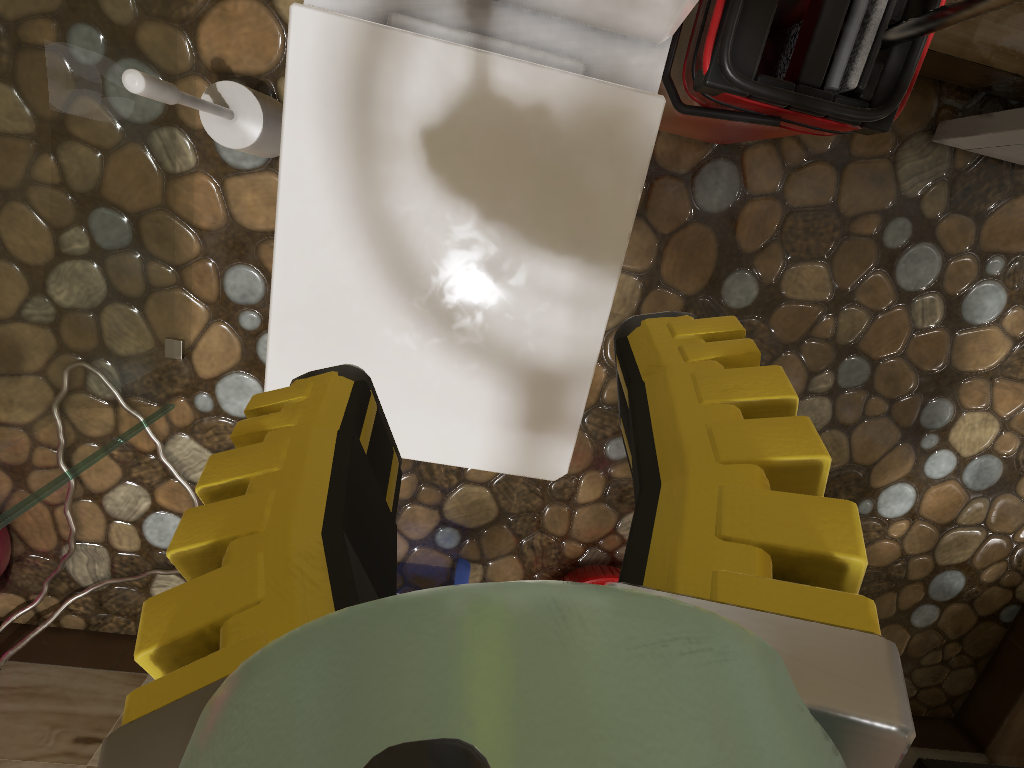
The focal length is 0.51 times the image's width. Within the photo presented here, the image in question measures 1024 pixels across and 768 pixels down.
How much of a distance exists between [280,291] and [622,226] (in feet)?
1.216

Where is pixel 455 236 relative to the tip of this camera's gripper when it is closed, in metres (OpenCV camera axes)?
(-0.057, -0.164, 0.447)

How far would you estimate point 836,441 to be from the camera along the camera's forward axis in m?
1.217

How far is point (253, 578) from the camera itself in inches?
2.82

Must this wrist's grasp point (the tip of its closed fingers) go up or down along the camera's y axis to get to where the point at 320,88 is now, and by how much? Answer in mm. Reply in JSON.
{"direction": "up", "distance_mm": 291}

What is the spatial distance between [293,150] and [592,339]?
364mm

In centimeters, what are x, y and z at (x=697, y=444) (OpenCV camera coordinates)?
(2.7, 0.9, 7.9)

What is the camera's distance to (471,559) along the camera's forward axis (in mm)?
1253

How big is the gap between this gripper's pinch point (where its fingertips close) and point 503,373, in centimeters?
50.0

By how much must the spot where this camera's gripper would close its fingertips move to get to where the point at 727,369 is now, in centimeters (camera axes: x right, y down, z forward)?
(3.9, -1.1, -2.7)

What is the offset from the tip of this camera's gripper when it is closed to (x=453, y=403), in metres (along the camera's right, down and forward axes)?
(-0.066, 0.014, 0.508)

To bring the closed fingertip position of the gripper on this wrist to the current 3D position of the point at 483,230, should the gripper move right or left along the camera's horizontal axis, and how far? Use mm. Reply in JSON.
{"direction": "left", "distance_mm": 28}

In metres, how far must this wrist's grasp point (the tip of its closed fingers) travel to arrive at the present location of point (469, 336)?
0.489

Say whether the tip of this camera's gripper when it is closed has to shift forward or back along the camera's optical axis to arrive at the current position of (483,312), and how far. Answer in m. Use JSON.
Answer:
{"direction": "forward", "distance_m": 0.475}

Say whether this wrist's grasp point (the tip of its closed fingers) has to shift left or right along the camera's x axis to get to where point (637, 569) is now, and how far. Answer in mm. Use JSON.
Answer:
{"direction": "right", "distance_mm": 18}

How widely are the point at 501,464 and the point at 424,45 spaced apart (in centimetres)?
44.8

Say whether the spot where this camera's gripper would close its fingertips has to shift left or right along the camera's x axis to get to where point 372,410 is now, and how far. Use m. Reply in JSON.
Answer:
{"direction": "left", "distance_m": 0.028}

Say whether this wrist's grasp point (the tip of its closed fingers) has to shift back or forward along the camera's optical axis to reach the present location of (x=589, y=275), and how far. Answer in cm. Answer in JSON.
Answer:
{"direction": "forward", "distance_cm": 47.0}

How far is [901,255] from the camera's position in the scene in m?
1.087

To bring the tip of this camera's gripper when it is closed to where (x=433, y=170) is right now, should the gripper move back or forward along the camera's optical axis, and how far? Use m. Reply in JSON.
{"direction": "forward", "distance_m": 0.425}
